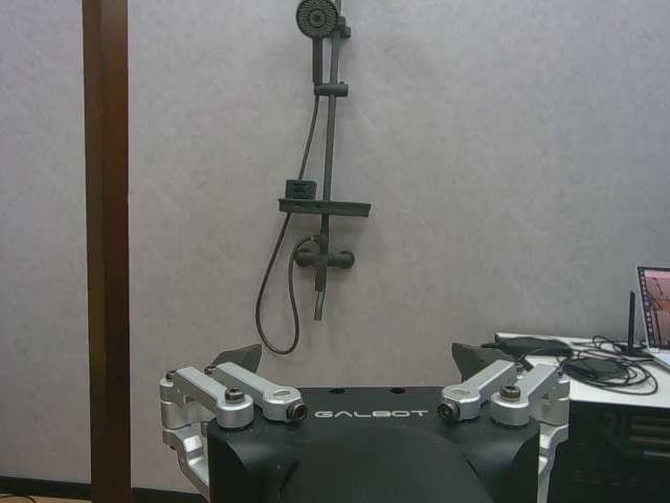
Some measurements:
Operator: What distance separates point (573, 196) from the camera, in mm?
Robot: Depth: 1298 mm.
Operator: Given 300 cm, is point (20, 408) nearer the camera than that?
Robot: Yep
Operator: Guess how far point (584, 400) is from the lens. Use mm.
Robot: 838 mm or so.
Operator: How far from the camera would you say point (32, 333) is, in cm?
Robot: Around 145.8 cm.
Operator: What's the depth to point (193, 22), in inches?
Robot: Looks like 52.1 in.
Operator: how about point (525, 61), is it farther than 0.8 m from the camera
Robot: Yep
